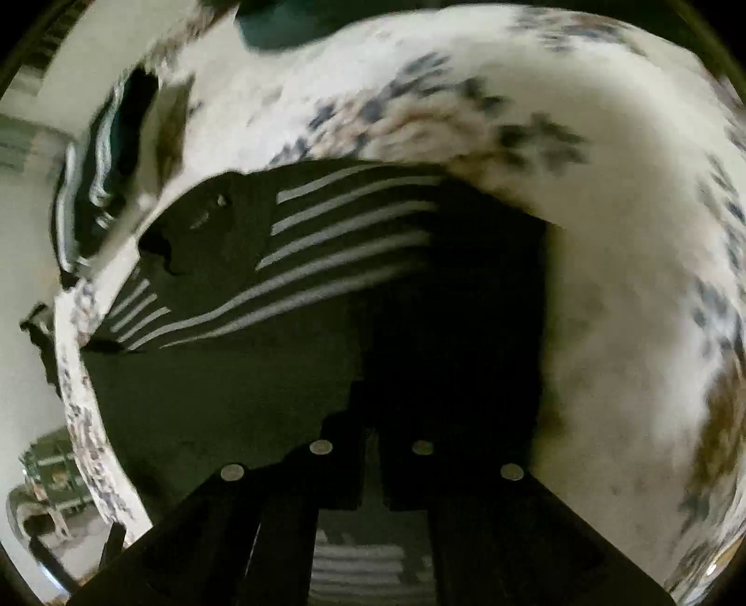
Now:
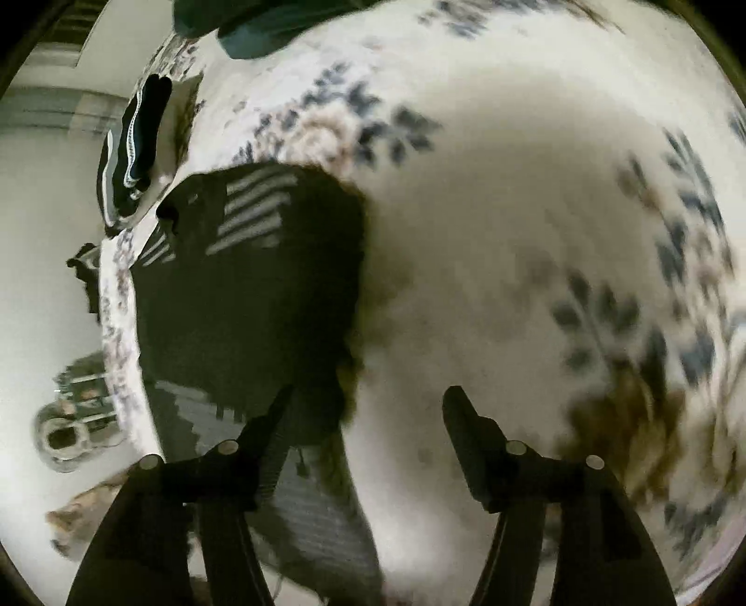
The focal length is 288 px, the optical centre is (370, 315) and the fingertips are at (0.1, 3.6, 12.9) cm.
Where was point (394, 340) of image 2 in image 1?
[594, 377]
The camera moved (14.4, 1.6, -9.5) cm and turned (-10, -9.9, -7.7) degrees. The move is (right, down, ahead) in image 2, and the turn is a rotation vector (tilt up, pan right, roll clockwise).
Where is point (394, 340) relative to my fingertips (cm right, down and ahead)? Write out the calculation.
In image 1: (594, 377)
Lens distortion: too large to triangulate
Estimated depth ≈ 22.4 cm
Right of the camera = (x - centre x) × depth / focal length = (394 - 370) × 22.4 / 288 = 1.9 cm
Down from the camera = (y - centre y) × depth / focal length = (340 - 315) × 22.4 / 288 = 1.9 cm
From the fingertips = (right, down, depth) - fingertips = (1.9, 1.9, 22.4) - (0.1, 3.6, 12.9) = (1.8, -1.7, 9.5) cm
Between the fingers? no
